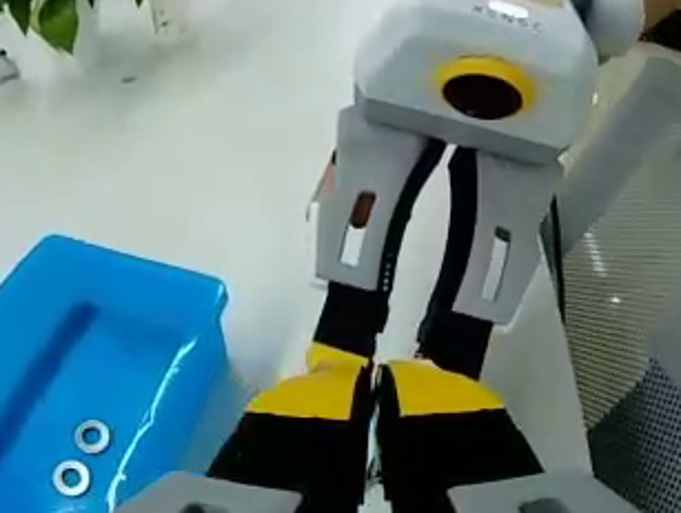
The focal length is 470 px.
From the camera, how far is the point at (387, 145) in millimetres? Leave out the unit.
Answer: 163
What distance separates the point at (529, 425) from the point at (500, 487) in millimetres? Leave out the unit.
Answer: 183
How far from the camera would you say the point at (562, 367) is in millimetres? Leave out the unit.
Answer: 246
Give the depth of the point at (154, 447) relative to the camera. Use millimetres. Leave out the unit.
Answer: 172
